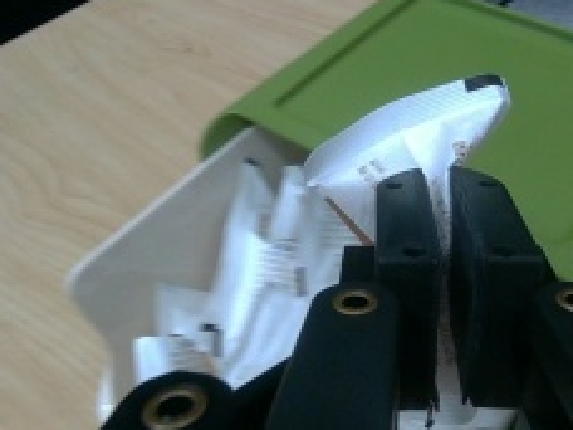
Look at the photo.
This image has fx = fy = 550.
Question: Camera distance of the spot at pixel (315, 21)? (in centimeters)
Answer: 47.7 cm

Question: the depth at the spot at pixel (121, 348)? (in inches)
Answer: 8.7 in

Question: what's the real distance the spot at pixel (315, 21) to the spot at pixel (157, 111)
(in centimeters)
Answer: 16.1 cm

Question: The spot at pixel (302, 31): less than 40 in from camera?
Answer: yes

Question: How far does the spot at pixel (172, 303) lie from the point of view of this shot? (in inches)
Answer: 8.7 in

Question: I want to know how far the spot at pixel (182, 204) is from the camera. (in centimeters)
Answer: 20.8 cm

